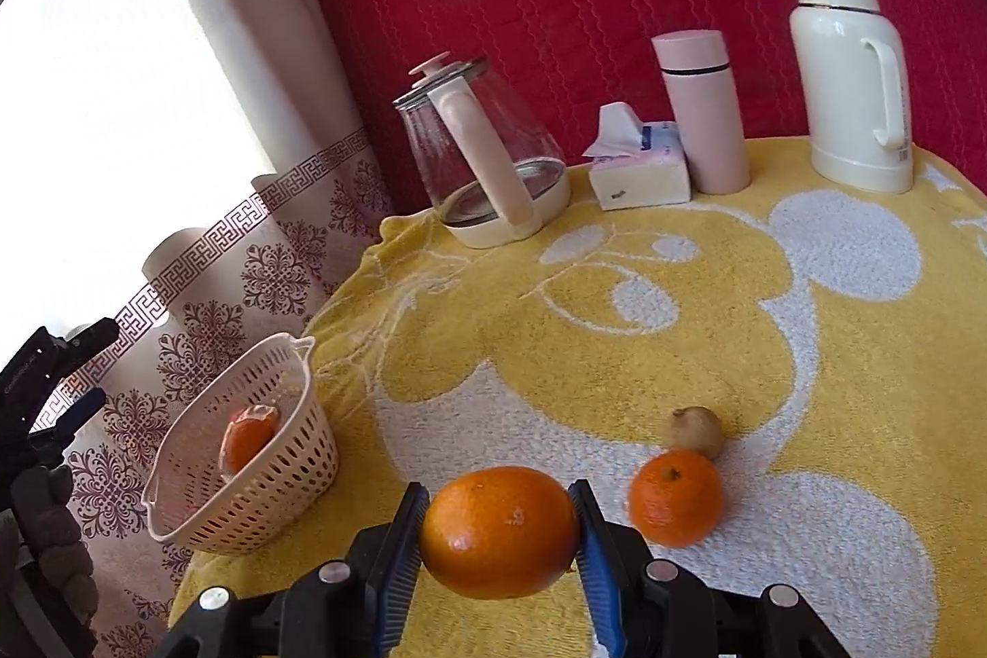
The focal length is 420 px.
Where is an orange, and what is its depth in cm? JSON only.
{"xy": [499, 530], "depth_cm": 9.0}
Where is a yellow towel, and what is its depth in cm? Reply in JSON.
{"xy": [824, 377], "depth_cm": 17.0}
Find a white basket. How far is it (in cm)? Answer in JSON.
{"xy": [242, 512], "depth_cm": 20.6}
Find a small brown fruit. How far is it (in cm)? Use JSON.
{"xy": [695, 426], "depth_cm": 16.6}
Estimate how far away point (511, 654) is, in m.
0.15
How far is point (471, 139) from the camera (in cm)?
28.9
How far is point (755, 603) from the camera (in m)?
0.07
